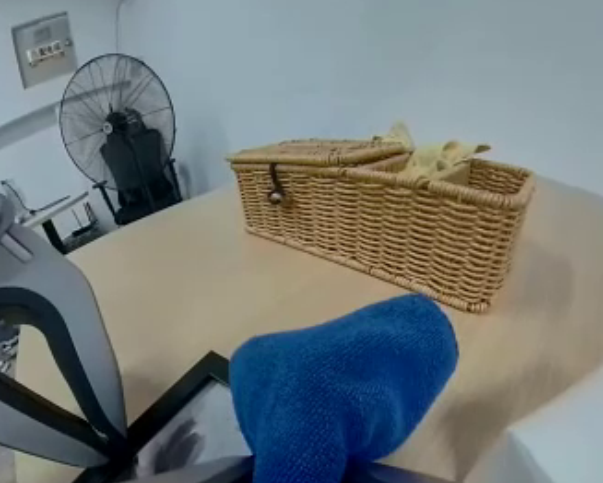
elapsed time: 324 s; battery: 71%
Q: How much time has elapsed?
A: 324 s
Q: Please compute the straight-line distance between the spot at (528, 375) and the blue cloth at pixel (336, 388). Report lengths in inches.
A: ~5.6 inches.
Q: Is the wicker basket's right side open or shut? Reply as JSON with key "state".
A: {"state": "open"}
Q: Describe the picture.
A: A gripper holds a blue cloth over a light wooden table with a wicker basket containing yellowish cloth, while a large black fan stands in the background.
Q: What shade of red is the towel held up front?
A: It's blue, not red.
